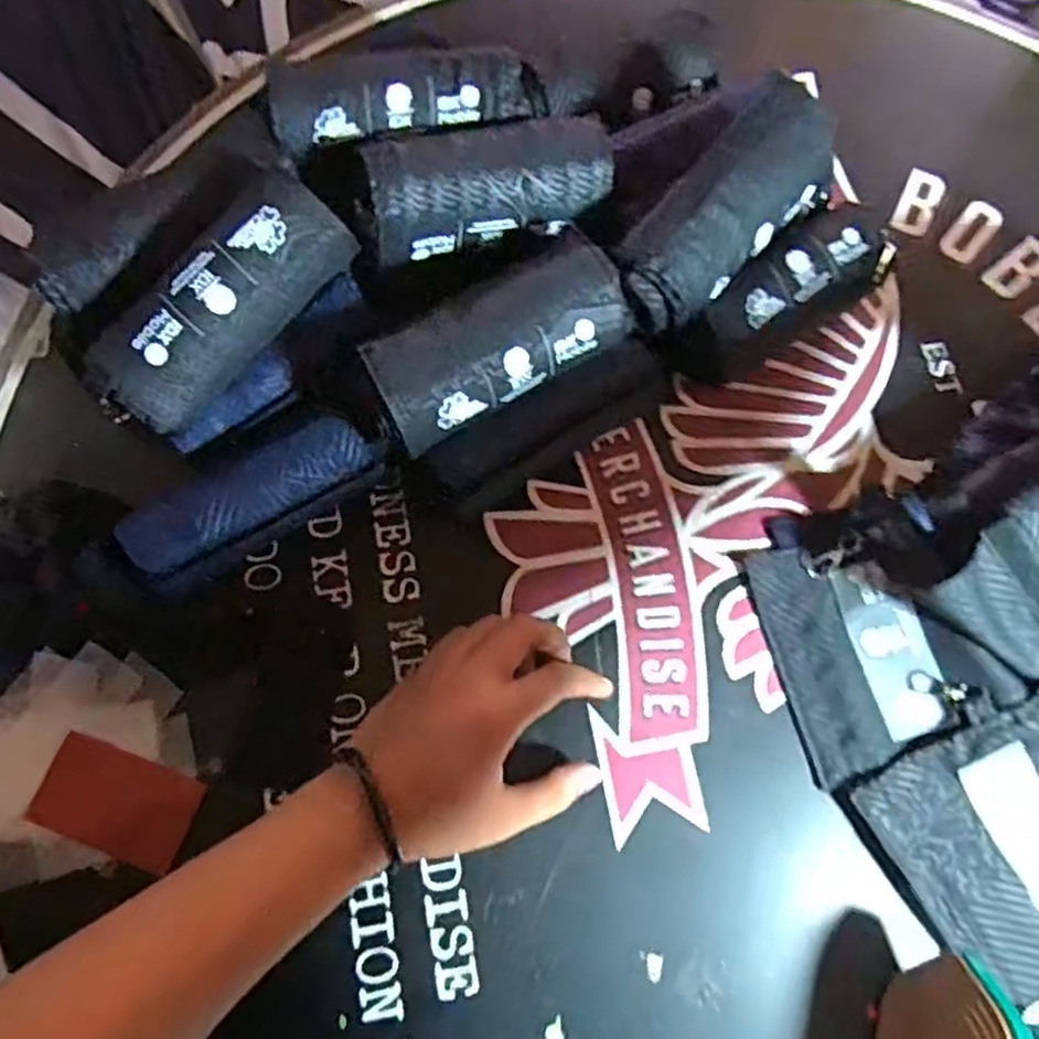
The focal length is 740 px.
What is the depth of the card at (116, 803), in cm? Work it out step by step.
Endpoints: (46, 772), (187, 832)
Real span ~ 8.6 cm
Span in pixels = sqrt((187 - 46)**2 + (832 - 772)**2) = 153 px
Depth = focal length * real span / span in pixels = 740 * 8.6 / 153 = 41.6 cm
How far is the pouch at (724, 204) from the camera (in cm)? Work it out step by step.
Endpoints: (821, 104), (636, 309)
Real span ~ 15.8 cm
Span in pixels = sqrt((821 - 636)**2 + (309 - 104)**2) = 276 px
Depth = focal length * real span / span in pixels = 740 * 15.8 / 276 = 42.4 cm
